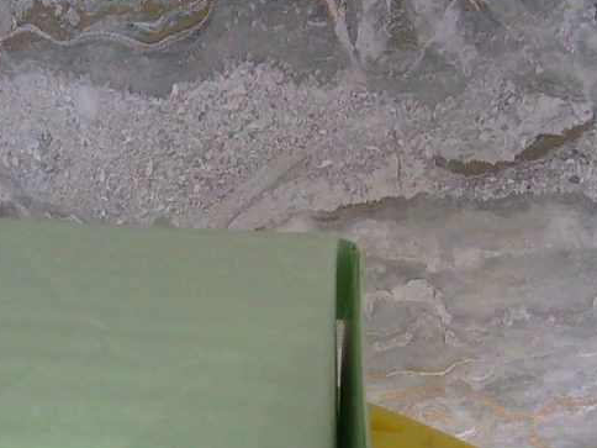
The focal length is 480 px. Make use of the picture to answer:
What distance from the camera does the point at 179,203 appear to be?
173mm

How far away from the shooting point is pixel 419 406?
0.490ft

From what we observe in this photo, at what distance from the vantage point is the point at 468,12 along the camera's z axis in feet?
0.404

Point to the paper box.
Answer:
(130, 347)

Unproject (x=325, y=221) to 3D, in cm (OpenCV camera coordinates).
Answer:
(0.8, -0.1, 15.1)

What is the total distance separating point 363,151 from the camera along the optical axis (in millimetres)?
142

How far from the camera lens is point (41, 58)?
0.187 m

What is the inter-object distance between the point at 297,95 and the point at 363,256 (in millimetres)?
52

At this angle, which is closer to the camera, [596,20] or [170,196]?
[596,20]

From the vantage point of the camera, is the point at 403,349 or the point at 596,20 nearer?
the point at 596,20

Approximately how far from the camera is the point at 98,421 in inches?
3.04

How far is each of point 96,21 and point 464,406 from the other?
0.579ft

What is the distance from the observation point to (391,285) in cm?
14.6

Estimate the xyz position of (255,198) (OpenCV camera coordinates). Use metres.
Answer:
(-0.014, -0.008, 0.160)

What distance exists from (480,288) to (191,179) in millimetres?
101

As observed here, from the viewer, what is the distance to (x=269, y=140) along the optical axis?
15.4cm

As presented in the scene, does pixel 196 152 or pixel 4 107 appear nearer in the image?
pixel 196 152

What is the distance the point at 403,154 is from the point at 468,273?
39mm
